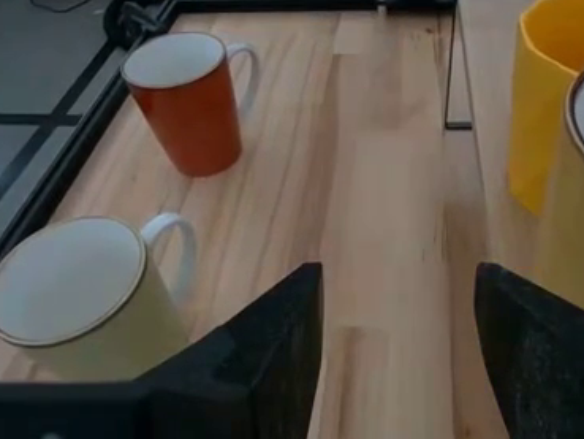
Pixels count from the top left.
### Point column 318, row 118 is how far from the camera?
22.9 inches

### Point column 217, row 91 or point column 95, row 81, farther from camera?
Point column 95, row 81

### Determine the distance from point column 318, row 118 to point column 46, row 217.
11.7 inches

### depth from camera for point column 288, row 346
2.9 inches

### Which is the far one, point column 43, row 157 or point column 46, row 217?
Point column 43, row 157

